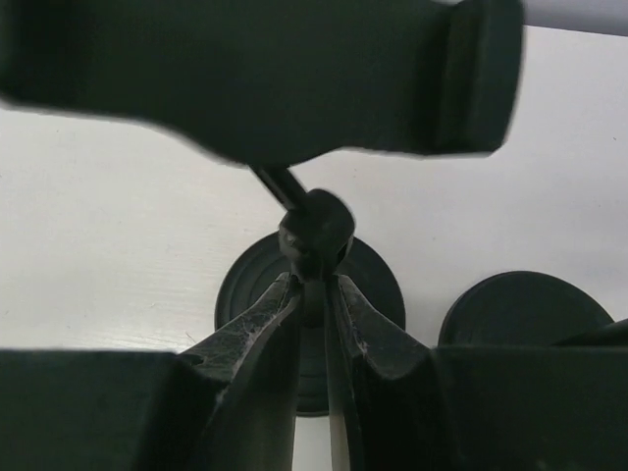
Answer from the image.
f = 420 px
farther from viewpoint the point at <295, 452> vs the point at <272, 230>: the point at <272, 230>
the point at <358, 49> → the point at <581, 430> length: 6.3 cm
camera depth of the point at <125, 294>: 26.0 cm
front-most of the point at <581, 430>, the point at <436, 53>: the point at <581, 430>
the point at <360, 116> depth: 7.6 cm
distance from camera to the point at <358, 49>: 7.2 cm
